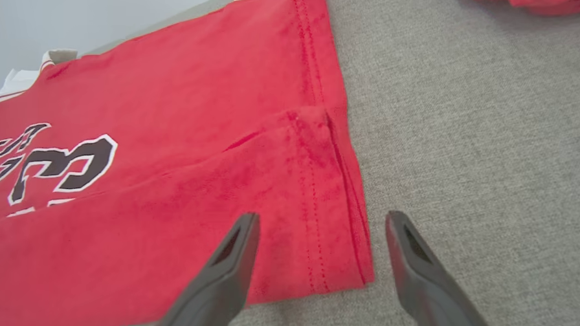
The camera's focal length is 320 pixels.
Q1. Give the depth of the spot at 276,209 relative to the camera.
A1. 14.1 cm

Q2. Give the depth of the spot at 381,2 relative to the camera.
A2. 22.6 cm

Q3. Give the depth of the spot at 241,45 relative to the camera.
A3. 23.4 cm

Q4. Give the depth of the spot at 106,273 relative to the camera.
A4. 15.6 cm

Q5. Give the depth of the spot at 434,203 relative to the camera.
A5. 12.3 cm

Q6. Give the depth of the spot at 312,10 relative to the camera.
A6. 21.8 cm

